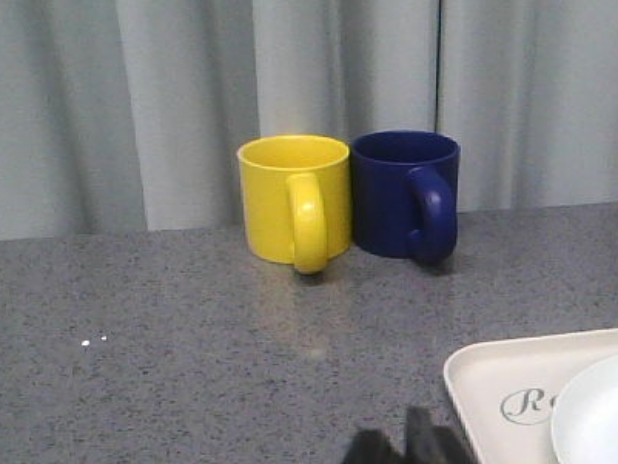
If I drag the yellow mug @ (295,174) straight toward the blue mug @ (404,170), which way does it move in the image, left or right? Right.
Of the yellow mug @ (295,174) or the blue mug @ (404,170), which would a right-moving sweep hit last? The blue mug.
